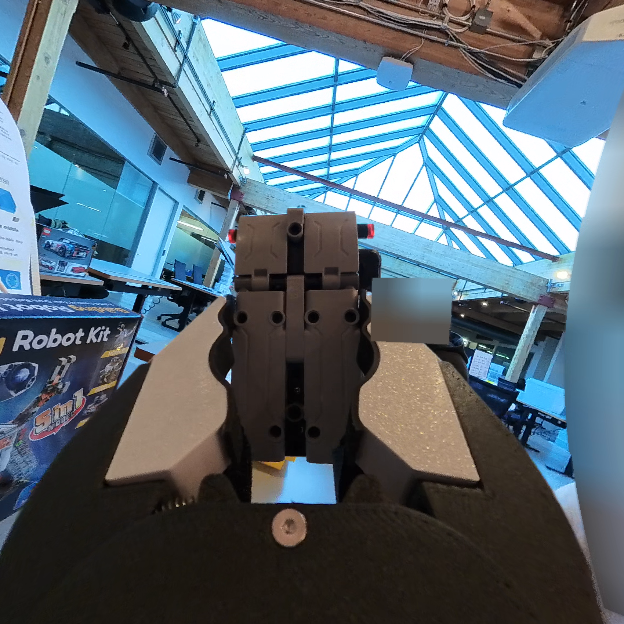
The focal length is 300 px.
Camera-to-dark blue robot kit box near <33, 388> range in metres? The depth is 0.255 meters.
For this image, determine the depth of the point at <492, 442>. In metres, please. Roughly 0.069 meters from the viewpoint.
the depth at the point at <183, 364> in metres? I'd estimate 0.088 meters.
